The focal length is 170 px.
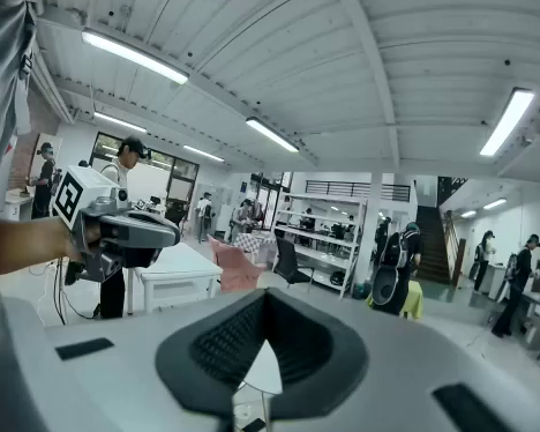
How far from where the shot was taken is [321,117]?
2078mm

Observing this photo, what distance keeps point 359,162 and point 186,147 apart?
3.78 m

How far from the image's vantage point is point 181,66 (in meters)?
1.44

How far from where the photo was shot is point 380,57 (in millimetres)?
1007

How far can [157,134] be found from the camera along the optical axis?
3215 mm

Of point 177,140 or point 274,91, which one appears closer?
point 274,91

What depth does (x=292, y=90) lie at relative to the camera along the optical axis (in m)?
1.70

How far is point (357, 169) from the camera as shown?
10.124ft

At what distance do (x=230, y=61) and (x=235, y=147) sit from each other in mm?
2054

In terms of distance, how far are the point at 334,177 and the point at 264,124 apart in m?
2.27

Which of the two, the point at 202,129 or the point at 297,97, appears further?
the point at 202,129

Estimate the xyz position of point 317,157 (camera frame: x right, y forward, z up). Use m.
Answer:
(0.955, 3.276, 1.147)

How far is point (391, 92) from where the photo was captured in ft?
4.47

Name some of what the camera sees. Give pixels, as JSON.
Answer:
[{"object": "round table", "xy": [257, 375]}]

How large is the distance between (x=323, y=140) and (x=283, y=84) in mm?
1242

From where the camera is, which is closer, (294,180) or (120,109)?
(120,109)

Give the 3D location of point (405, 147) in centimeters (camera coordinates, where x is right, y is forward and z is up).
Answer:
(212.4, 220.2, 103.2)

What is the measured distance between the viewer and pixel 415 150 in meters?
2.20
